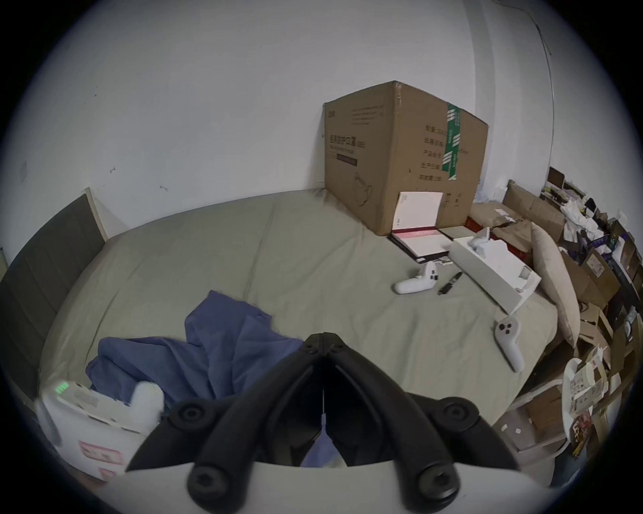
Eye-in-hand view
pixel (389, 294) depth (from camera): 40.3 centimeters
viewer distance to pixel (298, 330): 33.5 centimeters
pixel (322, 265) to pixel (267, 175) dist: 71.1 centimeters
